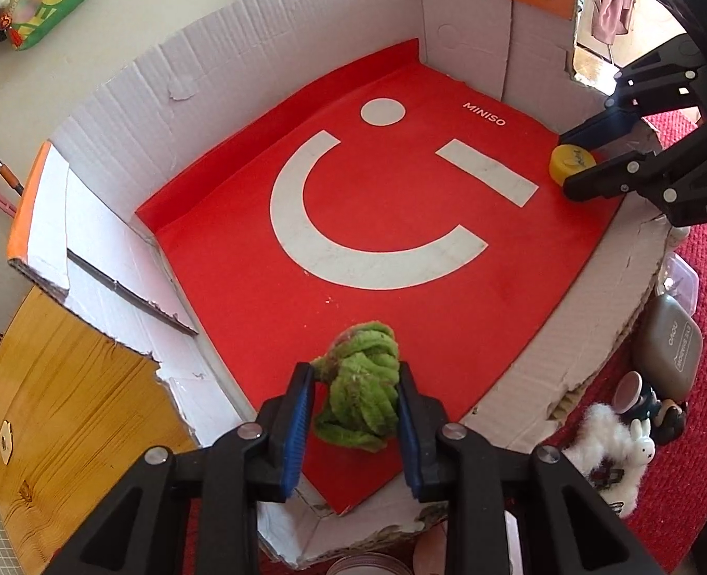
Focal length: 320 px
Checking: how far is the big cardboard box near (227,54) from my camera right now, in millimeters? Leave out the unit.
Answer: 140
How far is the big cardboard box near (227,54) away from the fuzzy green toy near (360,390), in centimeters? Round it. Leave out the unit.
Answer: 19
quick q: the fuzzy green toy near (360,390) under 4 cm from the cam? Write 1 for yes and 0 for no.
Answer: 0
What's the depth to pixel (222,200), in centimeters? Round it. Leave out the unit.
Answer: 19
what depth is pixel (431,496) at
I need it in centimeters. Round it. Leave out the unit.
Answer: 6
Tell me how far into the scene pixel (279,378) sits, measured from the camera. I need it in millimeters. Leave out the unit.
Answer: 135
